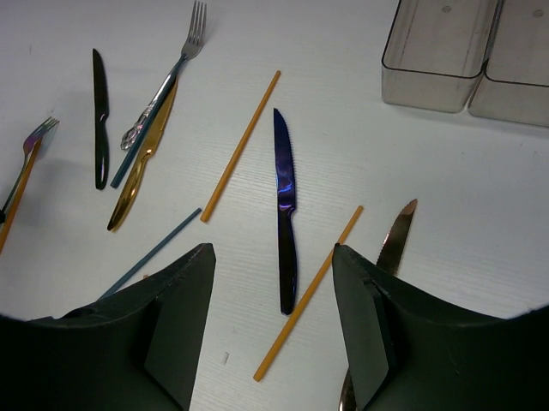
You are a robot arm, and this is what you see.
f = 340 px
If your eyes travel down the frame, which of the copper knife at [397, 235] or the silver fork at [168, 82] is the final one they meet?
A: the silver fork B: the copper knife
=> B
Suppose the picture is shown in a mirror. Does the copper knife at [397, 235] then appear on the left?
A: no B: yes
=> B
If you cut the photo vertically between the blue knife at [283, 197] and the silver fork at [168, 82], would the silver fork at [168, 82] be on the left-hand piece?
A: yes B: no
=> A
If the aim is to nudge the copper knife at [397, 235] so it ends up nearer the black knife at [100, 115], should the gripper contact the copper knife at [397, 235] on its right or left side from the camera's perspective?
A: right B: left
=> A
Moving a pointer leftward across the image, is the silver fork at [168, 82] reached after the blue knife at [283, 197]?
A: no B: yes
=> B
